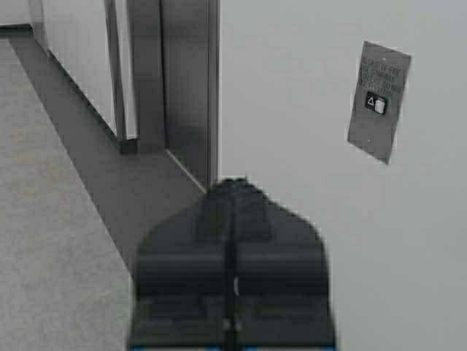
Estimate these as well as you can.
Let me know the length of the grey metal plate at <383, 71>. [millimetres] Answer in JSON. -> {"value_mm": 197}
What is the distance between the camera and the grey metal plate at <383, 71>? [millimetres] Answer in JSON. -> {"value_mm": 824}
